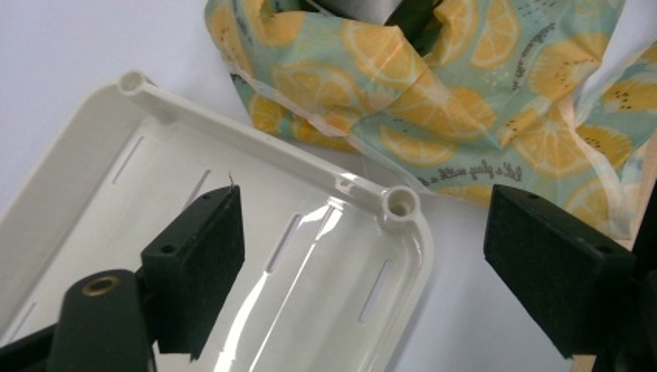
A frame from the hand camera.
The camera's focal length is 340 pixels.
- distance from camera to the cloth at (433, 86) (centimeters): 12.1
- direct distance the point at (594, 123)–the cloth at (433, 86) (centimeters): 11.2
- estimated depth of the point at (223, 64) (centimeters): 22.4
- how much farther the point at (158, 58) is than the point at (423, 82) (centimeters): 11.4
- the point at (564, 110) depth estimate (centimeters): 15.3
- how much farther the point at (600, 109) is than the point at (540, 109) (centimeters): 2.8
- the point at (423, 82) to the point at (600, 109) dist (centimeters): 12.1
